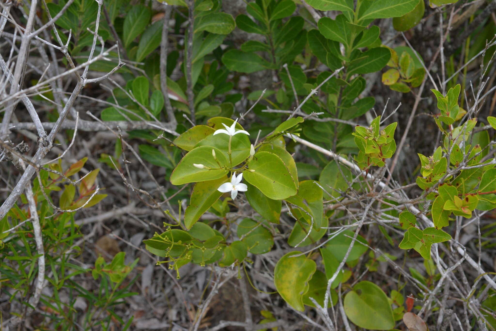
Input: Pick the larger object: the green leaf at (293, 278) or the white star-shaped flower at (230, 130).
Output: It'd be the green leaf.
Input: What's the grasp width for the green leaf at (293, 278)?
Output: Just about 4.3 centimeters.
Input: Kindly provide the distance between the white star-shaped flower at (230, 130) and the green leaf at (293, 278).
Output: They're about 21.0 centimeters apart.
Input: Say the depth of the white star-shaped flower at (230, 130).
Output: It's 48.1 centimeters away.
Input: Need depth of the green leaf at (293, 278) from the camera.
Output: Roughly 58.3 centimeters from the viewpoint.
